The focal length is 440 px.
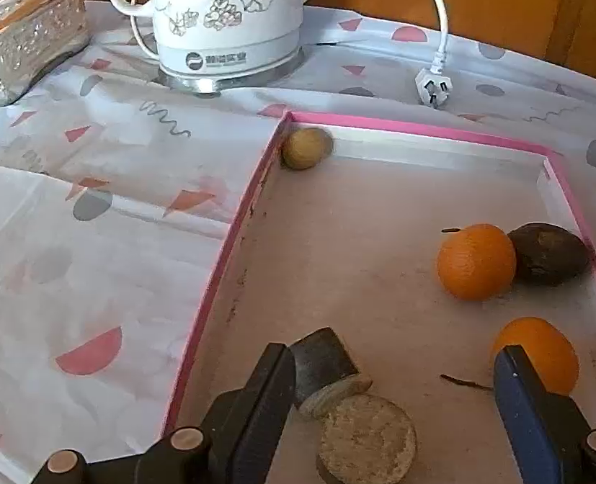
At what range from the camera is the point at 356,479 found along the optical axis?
5.11 inches

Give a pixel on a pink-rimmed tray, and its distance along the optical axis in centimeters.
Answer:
(242, 230), 22.5 centimeters

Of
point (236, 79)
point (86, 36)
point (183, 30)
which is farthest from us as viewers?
point (86, 36)

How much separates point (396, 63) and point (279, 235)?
278 millimetres

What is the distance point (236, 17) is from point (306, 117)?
132 mm

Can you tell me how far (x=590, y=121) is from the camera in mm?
360

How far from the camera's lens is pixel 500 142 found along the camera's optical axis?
27.7 cm

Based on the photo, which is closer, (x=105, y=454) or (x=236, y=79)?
(x=105, y=454)

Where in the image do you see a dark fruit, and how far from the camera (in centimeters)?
(550, 254), 19.9 centimeters

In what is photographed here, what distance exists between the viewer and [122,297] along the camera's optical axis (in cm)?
22.4

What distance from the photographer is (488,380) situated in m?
0.18

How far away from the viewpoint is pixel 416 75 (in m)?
0.41

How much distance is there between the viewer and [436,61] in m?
0.35

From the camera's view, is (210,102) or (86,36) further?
(86,36)

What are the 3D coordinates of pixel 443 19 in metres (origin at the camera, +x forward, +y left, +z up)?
(0.328, -0.116, 0.190)

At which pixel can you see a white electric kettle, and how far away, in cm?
(224,7), 33.5 cm

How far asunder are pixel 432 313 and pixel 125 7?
1.334ft

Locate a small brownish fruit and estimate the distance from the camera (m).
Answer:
[305, 148], 0.281 m

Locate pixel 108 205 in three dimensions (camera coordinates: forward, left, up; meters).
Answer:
(0.276, 0.128, 0.023)

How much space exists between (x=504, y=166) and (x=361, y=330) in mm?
167

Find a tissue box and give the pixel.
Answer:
(19, 43)

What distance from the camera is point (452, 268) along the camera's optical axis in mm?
196
